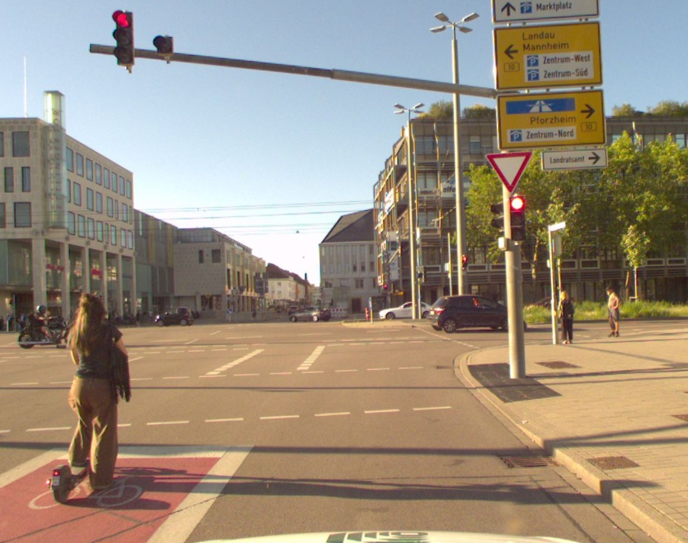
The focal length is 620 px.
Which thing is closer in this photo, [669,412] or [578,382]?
[669,412]

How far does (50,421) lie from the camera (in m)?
8.07

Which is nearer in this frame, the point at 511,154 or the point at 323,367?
the point at 511,154

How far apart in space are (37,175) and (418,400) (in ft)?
210

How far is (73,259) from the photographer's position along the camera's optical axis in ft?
255

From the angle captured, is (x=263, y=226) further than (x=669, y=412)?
Yes

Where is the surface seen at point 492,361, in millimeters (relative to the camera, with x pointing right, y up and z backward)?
(3436, -2036, -13988)

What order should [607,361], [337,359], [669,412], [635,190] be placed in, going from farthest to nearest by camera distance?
[635,190]
[337,359]
[607,361]
[669,412]

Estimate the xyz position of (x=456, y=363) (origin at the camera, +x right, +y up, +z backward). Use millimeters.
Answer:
(2624, -2072, -13975)

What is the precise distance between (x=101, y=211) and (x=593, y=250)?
5774 centimetres

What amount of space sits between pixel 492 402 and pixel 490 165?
463cm

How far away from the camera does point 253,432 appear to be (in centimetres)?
717

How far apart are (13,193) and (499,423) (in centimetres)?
6643

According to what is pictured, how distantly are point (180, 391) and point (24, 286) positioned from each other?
64.1 m

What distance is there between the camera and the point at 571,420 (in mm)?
7163

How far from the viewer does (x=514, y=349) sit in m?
16.6

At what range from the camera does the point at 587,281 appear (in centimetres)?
6602

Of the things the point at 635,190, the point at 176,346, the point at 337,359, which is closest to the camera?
the point at 337,359

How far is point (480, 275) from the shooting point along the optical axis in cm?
6661

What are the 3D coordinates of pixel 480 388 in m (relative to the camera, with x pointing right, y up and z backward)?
(2.29, -1.92, -10.07)

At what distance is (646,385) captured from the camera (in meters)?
9.08

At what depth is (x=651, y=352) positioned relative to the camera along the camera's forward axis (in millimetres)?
13944

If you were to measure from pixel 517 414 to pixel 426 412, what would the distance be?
3.86ft
